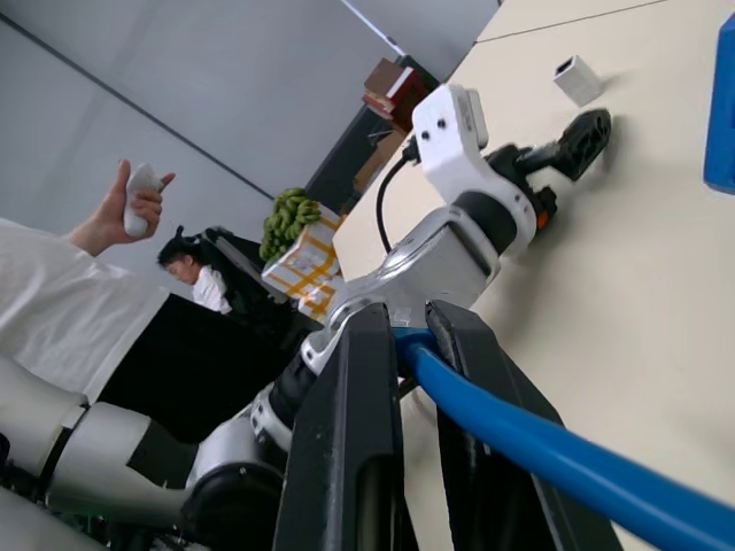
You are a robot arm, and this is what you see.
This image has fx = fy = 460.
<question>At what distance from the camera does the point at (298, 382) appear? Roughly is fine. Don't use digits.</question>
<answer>twenty-nine centimetres</answer>
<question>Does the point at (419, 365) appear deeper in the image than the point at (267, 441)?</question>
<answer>nope</answer>
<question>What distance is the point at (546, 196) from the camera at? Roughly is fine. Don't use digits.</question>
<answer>thirty centimetres</answer>
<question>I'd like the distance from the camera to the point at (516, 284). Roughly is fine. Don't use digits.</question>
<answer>thirty-one centimetres</answer>
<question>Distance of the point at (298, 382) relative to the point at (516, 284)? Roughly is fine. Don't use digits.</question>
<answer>sixteen centimetres</answer>
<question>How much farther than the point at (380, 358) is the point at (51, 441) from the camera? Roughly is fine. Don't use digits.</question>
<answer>twenty-two centimetres</answer>
